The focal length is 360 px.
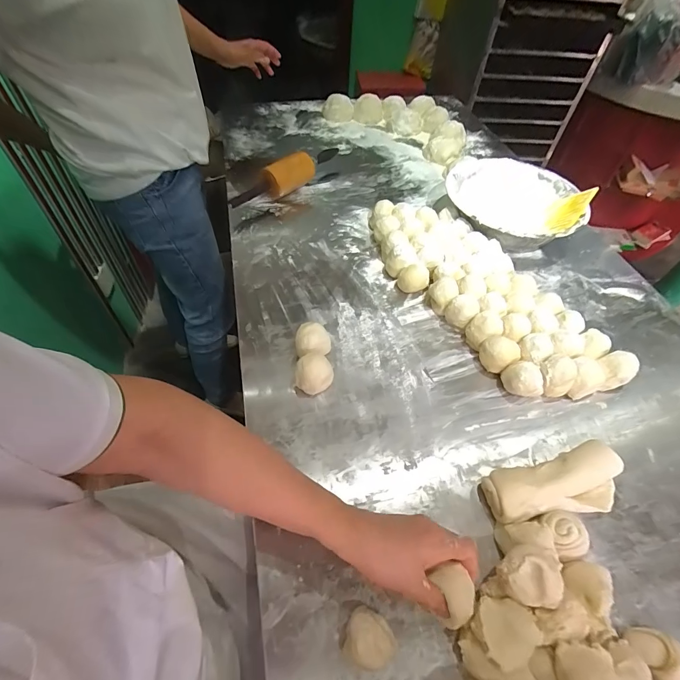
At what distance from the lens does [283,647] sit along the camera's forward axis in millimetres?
362

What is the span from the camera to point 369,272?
2.291ft

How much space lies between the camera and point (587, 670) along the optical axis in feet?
1.048

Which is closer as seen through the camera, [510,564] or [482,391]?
[510,564]

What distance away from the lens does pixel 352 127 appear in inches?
42.33

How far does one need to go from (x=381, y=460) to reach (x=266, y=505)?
17.9 cm

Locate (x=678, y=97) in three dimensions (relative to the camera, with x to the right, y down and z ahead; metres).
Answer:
(1.362, -0.977, 1.458)

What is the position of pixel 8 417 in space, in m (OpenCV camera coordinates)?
(-0.206, 0.048, 0.225)

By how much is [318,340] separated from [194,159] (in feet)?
1.760

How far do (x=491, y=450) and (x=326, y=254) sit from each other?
18.09 inches

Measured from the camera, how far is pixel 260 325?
0.608 m

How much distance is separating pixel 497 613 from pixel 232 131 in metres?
1.186

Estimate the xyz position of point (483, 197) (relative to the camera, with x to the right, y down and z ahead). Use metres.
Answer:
(0.330, -0.327, 0.833)

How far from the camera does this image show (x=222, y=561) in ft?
1.575

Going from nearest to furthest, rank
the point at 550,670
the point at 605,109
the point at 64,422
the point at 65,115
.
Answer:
the point at 64,422, the point at 550,670, the point at 65,115, the point at 605,109

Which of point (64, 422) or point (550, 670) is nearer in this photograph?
point (64, 422)

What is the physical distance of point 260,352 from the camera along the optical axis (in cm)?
57.7

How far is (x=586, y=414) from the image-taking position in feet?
1.757

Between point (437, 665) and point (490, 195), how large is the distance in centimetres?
84.3

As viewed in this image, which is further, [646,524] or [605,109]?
[605,109]

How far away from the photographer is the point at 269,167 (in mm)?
804

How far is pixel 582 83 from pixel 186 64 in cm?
162.5

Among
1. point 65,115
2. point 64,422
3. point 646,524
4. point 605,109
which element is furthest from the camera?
point 605,109
